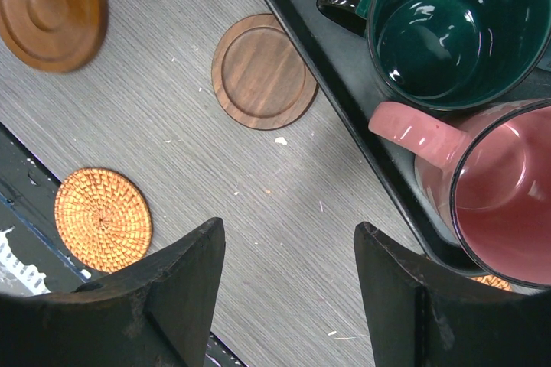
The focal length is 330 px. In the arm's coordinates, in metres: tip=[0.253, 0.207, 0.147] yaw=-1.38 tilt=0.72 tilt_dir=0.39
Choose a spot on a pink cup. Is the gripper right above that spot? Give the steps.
Pink cup: pixel (541, 191)
Going straight down, the gripper lands at: (318, 182)
Gap right in the image ≈ 0.155 m
Gap up in the image ≈ 0.003 m
Image right, in the arm's axes = (cos(yaw), sin(yaw)) = (cos(-1.38), sin(-1.38)) = (0.190, -0.982)
Image up, in the arm's axes = (-sin(yaw), cos(yaw)) = (0.982, 0.190)
Move = gap right × image right + gap up × image up = 0.155 × (0.190, -0.982) + 0.003 × (0.982, 0.190) = (0.032, -0.152) m
Target = tip + move = (0.253, 0.207) + (0.032, -0.152) = (0.285, 0.055) m
Distance to move = √(0.032² + (-0.152)²) = 0.155 m
Lined up (within 0.02 m)? 0.155 ≥ 0.02, so no
